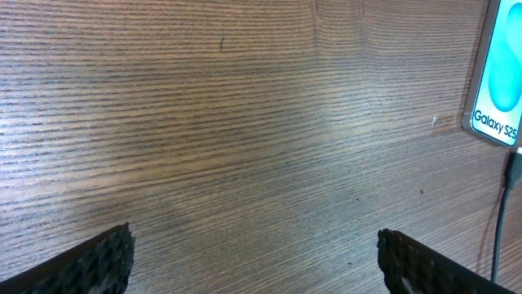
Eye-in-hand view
The horizontal offset in the image from the tool tip to the phone is 20 cm right.
Counting only the direction the gripper points, the phone is ahead of the jaw tips by 14 cm.
